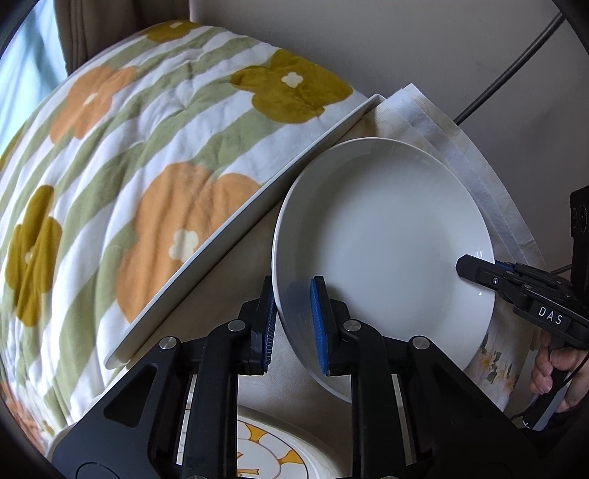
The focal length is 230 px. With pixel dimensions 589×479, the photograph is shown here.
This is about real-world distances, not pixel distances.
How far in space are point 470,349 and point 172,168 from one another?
1.459 feet

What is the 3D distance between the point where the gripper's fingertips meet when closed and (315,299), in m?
0.034

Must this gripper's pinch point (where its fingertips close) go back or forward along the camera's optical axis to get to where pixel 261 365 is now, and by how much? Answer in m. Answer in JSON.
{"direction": "back", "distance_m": 0.063}

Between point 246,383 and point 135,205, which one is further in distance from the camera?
point 135,205

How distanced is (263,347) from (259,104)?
1.419 ft

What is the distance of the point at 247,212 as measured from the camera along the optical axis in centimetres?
12.1

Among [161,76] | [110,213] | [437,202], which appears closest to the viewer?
[437,202]

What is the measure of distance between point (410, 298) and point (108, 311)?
36.8 cm

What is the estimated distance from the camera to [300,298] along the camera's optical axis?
11.7 centimetres

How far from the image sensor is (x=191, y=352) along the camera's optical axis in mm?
66

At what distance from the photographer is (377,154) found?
0.480 feet

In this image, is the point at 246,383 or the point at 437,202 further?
the point at 437,202

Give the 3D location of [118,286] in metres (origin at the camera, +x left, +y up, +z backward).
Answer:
(0.257, -0.086, -0.247)

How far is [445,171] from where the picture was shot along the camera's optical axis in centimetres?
14.5

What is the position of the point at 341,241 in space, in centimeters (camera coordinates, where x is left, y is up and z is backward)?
(-2.9, -0.9, -14.0)

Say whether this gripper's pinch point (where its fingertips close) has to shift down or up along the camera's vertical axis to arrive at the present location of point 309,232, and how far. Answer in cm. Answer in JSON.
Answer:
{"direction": "up", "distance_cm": 3.2}

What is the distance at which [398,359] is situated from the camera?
63 mm

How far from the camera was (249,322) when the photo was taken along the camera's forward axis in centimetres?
8.0

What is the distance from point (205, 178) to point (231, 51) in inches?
17.09

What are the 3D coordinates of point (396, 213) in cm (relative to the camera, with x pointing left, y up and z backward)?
(-7.2, 1.0, -15.0)

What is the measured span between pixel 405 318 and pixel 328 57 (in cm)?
72.4

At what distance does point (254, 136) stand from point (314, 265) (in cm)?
31.0

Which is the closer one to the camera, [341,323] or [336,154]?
[341,323]

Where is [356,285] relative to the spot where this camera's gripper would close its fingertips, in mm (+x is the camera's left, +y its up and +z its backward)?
(-37, -1, 0)

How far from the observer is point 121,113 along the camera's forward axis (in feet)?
1.150

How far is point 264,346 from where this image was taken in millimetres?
72

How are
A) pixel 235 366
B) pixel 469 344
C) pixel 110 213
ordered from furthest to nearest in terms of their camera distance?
pixel 110 213 → pixel 469 344 → pixel 235 366
